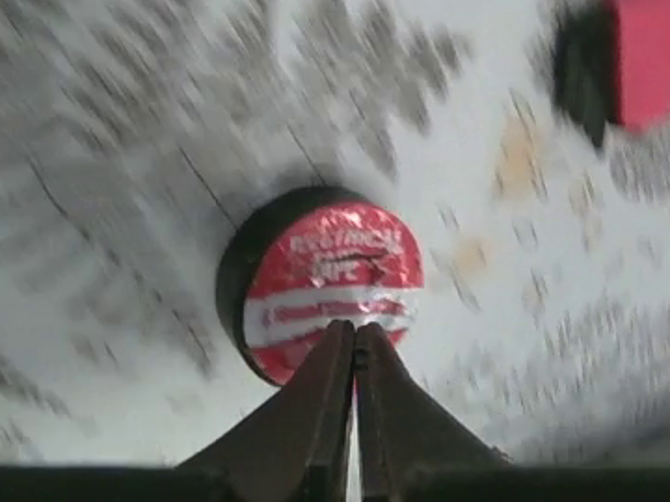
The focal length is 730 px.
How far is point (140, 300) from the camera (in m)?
0.139
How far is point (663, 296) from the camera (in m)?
0.222
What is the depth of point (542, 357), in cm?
20.5
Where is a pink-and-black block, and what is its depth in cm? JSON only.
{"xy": [648, 41], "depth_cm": 16.8}
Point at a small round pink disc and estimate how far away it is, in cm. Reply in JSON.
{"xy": [322, 277], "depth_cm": 14.3}
